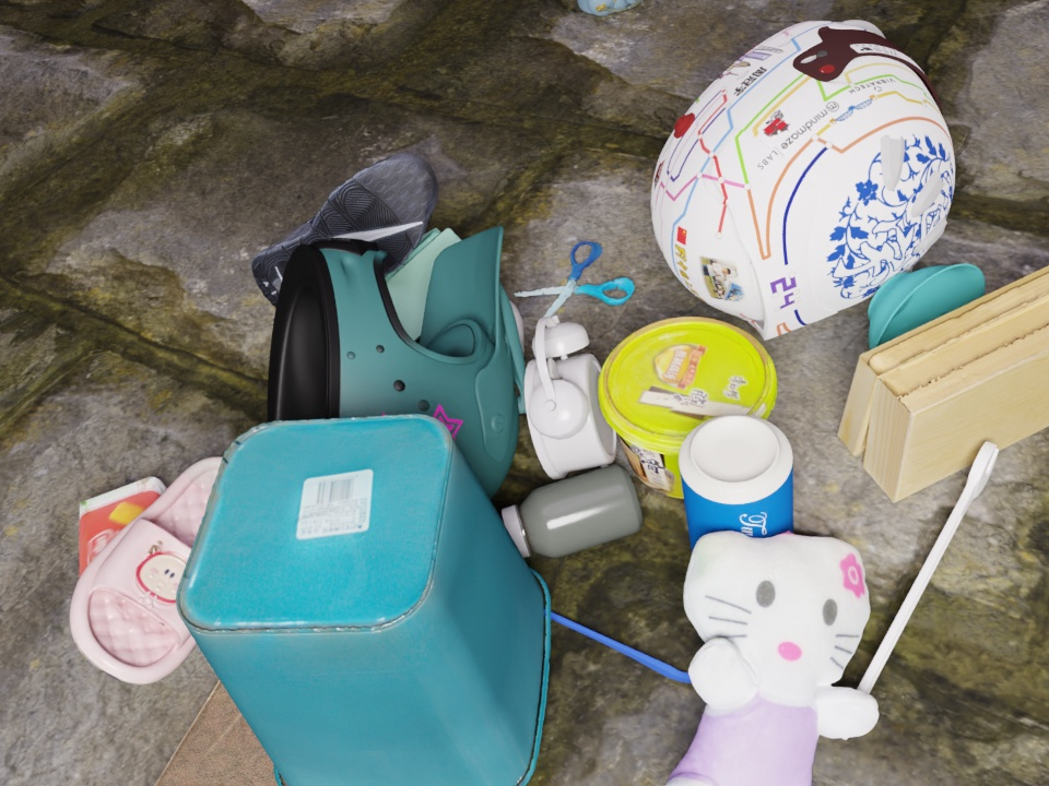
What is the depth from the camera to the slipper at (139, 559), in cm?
84.3
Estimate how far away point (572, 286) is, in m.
1.041
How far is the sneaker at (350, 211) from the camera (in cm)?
106.6
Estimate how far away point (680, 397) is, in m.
0.798
